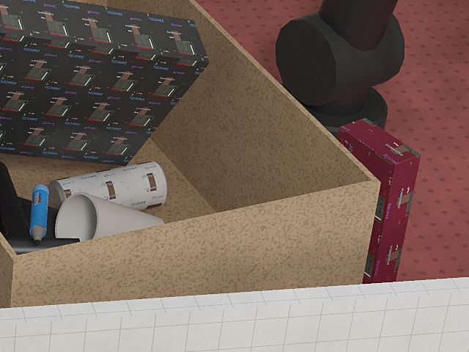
what is distance of the can seen at (116, 186) to the camera
Answer in metres. Number only. -> 2.23
Need depth of the marker seen at (39, 213) from the camera. Answer in metres. Number only. -> 2.02
hey which is further back, point (395, 208) or point (305, 107) -> point (305, 107)
